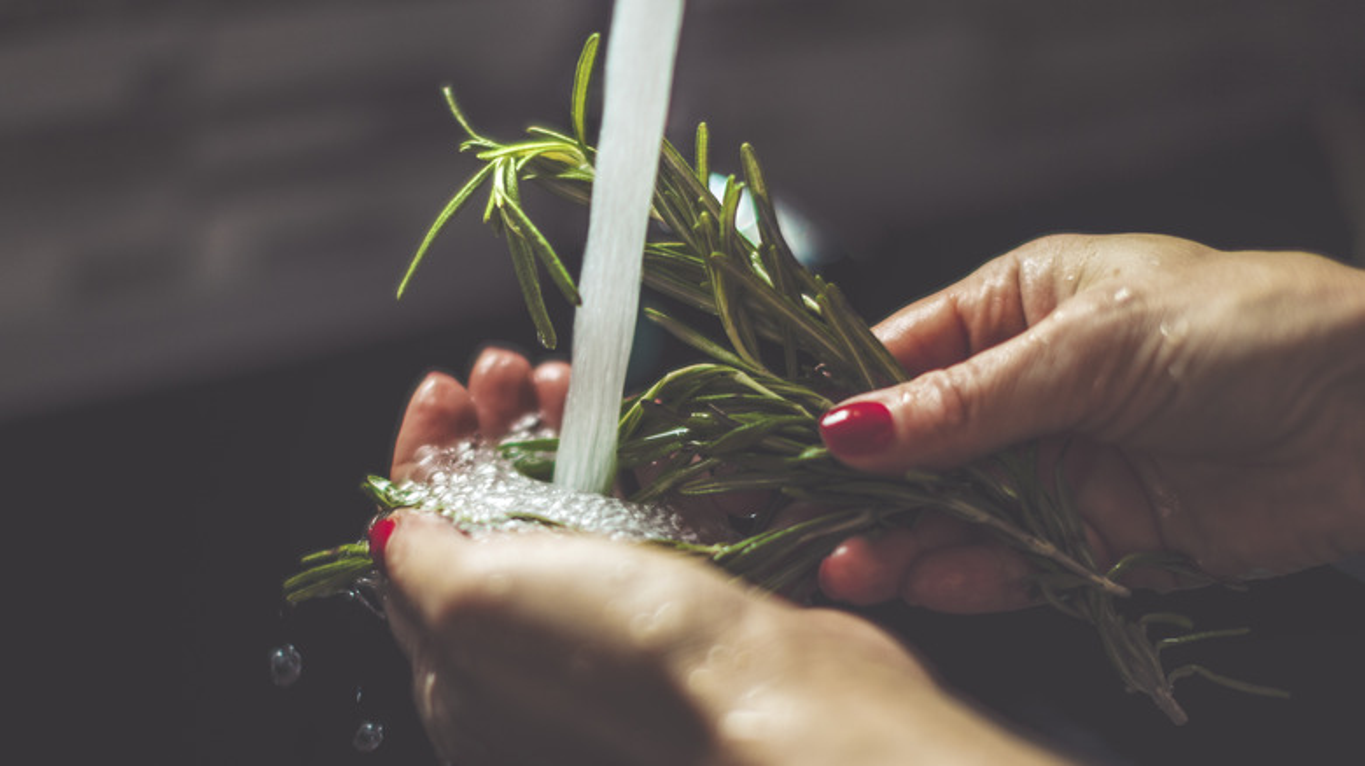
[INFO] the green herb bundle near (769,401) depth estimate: 0.292 m.
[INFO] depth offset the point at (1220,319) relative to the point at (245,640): -0.072 m.
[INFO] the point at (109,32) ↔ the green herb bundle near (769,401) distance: 0.276 m.
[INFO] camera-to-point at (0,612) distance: 0.381 m.
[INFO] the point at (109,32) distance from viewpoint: 0.431 m.
